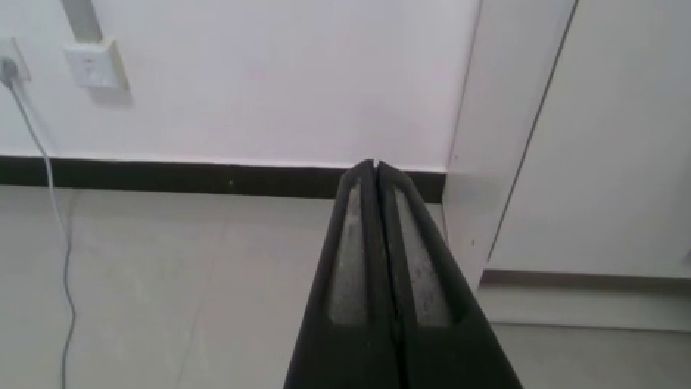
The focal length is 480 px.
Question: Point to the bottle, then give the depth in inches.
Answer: I don't see any bottle in this image.

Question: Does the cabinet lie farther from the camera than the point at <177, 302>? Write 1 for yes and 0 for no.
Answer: 0

